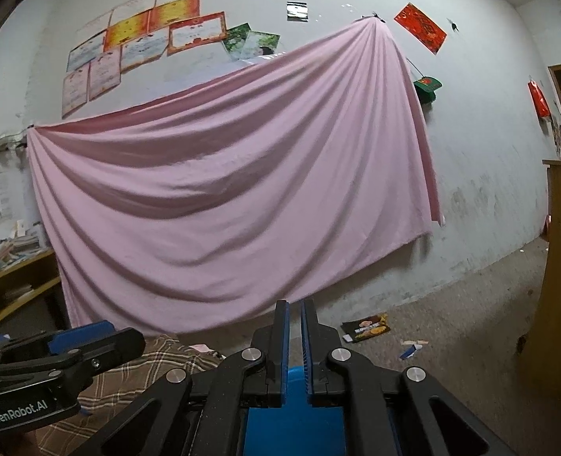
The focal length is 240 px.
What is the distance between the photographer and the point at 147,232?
0.851m

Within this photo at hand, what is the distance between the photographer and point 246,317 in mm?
893

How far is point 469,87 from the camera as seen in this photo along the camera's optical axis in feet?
3.135

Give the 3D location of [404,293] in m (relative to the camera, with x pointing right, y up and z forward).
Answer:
(0.630, -0.327, 1.092)

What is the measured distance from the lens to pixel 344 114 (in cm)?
89.1

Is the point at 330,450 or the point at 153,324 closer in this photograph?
the point at 330,450

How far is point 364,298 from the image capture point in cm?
106.9

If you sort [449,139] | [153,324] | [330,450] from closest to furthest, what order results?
[330,450] < [153,324] < [449,139]

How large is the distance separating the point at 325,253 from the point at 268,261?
0.223m

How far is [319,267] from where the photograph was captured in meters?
0.930

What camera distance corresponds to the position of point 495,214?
1.098 m

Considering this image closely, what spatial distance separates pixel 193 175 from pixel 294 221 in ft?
1.373

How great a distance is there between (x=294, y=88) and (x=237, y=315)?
0.915 meters

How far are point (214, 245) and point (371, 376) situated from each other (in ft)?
2.858

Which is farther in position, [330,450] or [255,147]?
[255,147]

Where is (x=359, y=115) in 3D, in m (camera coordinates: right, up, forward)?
(0.318, 0.468, 0.885)

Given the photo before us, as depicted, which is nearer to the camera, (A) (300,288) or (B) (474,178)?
(A) (300,288)

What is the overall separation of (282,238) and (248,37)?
0.912 meters

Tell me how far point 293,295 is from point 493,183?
139.9 centimetres

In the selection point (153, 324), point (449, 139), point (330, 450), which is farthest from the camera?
point (449, 139)

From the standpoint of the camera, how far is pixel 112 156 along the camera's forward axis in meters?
0.788

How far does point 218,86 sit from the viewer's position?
80.9 centimetres

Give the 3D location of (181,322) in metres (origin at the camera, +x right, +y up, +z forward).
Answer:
(-0.398, -0.368, 0.855)
